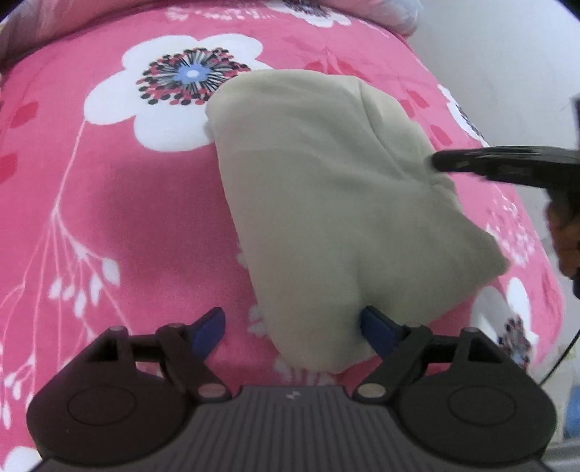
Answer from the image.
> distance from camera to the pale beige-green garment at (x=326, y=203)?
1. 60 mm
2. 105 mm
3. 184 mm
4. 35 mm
3.
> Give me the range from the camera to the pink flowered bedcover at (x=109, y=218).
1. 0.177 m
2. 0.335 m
1.
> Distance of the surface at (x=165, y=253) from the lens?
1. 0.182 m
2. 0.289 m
1.
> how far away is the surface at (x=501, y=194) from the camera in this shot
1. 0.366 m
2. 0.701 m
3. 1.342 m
1.
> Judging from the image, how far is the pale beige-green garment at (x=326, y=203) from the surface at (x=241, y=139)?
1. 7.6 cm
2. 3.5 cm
1.
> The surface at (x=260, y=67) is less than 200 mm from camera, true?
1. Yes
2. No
2.
